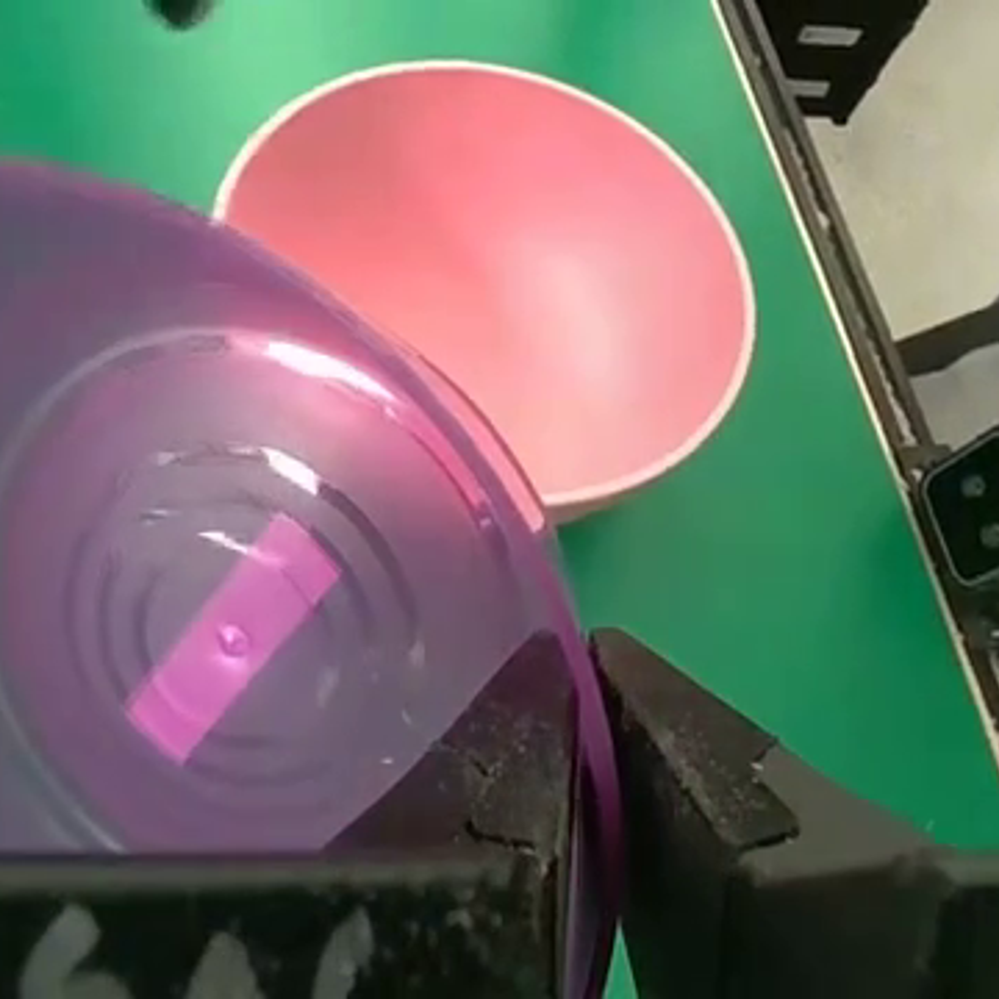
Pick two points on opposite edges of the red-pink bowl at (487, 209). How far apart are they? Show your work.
Real size: about 14.8 cm
Edges: (332, 81), (715, 426)
Apparent size = sqrt((715 - 332)^2 + (426 - 81)^2) = 515 px
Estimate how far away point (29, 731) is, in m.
0.14
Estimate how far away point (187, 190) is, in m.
0.32
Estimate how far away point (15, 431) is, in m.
0.13
